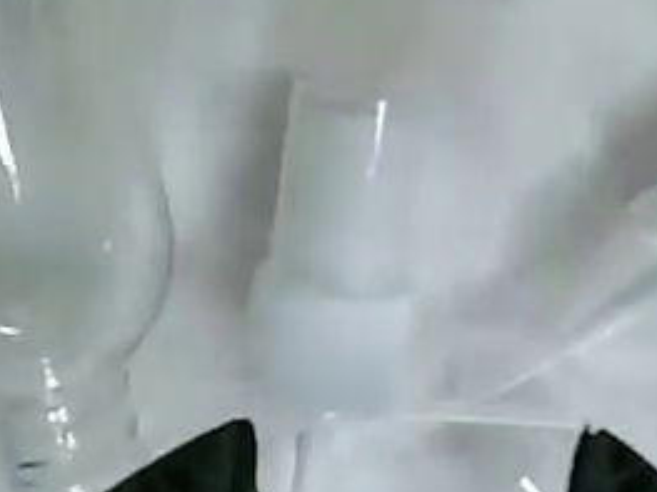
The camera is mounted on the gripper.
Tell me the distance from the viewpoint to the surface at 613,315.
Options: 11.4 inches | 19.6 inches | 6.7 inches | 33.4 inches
6.7 inches
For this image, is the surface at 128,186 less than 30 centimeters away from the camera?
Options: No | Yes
Yes
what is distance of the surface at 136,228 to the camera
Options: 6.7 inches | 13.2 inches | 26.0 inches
6.7 inches
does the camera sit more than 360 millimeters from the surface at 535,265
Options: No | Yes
No
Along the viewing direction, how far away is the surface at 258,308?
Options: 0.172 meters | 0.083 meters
0.172 meters
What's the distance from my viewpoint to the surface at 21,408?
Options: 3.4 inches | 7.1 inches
7.1 inches
